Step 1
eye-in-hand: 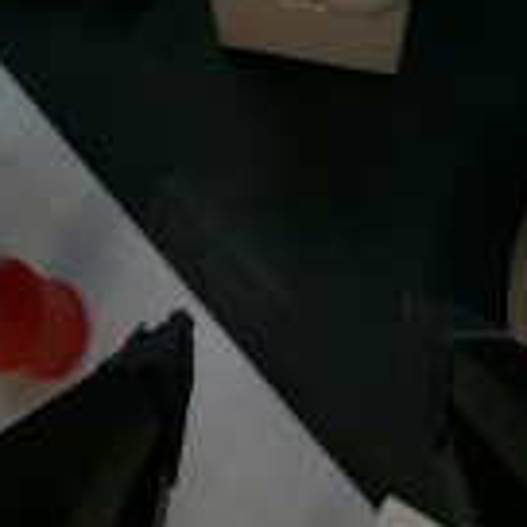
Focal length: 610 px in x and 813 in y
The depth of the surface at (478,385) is 10 cm.
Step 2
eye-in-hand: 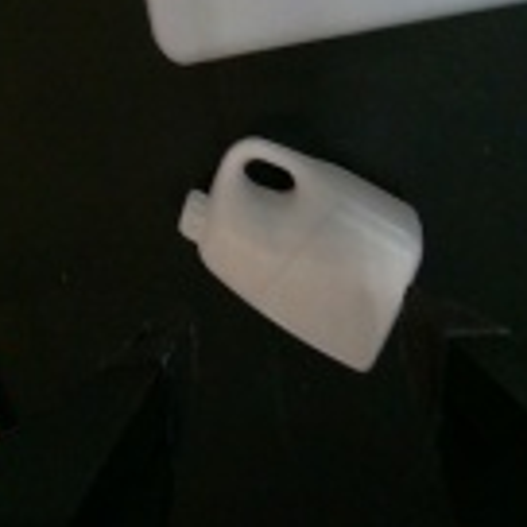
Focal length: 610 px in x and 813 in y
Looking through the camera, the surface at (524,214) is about 20 cm away.
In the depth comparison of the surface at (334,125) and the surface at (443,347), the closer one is the surface at (443,347).
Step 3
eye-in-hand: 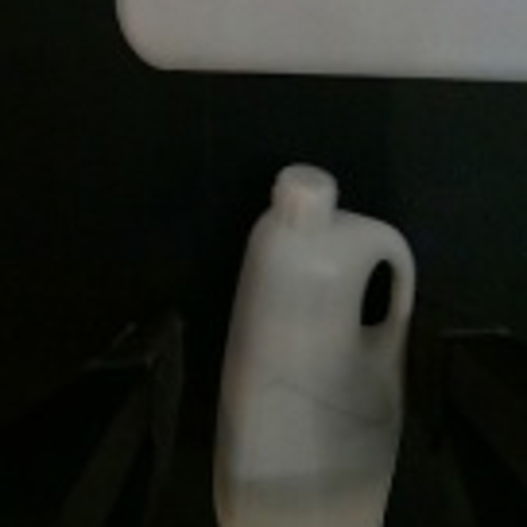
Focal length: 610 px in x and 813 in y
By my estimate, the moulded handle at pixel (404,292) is 13 cm from the camera.
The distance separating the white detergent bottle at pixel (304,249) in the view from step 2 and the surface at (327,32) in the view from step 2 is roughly 5 cm.
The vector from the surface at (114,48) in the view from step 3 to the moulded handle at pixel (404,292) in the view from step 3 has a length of 7 cm.
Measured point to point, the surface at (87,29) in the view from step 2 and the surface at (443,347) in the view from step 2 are 13 cm apart.
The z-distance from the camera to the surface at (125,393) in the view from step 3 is 10 cm.
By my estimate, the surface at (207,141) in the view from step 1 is 27 cm from the camera.
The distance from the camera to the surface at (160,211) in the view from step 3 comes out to 13 cm.
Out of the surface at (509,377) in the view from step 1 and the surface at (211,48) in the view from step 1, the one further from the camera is the surface at (211,48) in the view from step 1.
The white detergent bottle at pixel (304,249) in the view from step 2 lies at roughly 18 cm from the camera.
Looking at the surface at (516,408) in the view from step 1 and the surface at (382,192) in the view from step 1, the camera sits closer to the surface at (516,408) in the view from step 1.
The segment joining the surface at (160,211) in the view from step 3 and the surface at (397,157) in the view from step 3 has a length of 5 cm.
